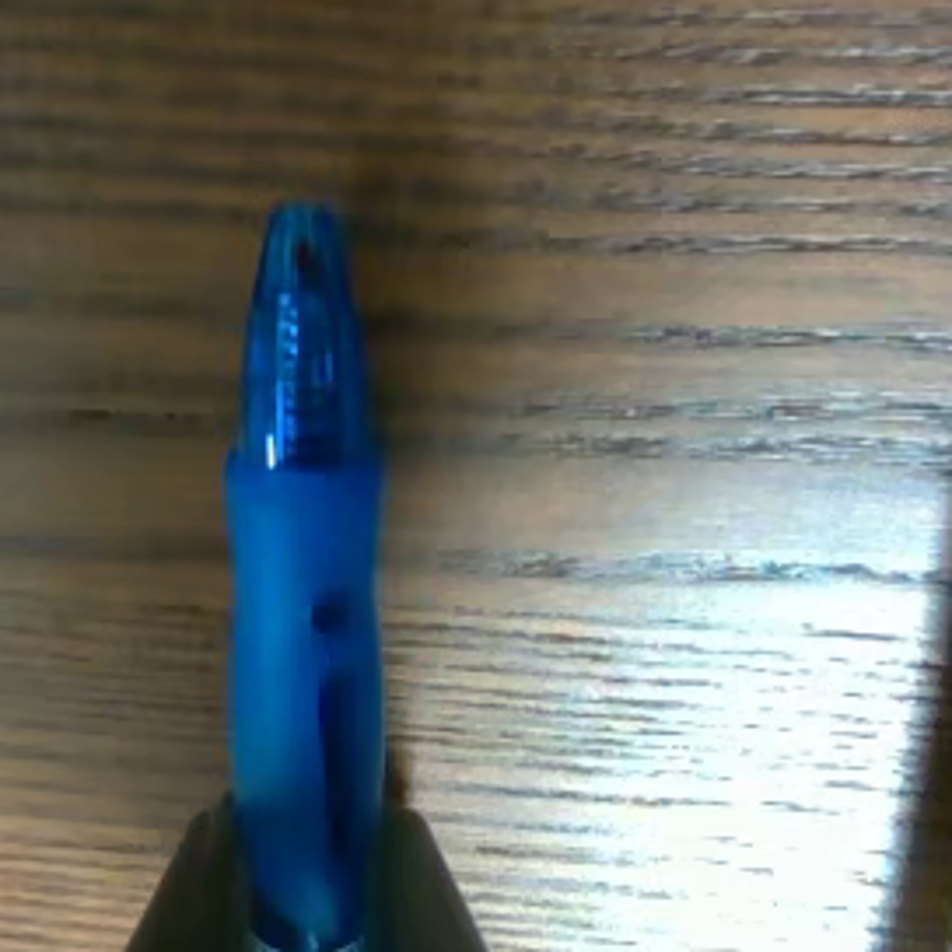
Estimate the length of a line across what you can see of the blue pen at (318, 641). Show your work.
True size ≈ 1.0 cm
Opposite edges: (234, 643), (377, 641)
Size in the image = √((377 − 234)² + (643 − 641)²) = 143 px
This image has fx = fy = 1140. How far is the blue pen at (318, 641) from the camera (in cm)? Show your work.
Distance = focal length × true size ÷ size in the image = 1140 × 1.0 ÷ 143 = 8.0 cm
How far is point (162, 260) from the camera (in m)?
0.083
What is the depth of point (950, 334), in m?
0.081
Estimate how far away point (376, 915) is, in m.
0.074
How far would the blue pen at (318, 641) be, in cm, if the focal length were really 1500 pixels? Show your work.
Distance = focal length × true size ÷ size in the image = 1500 × 1.0 ÷ 143 = 10.5 cm
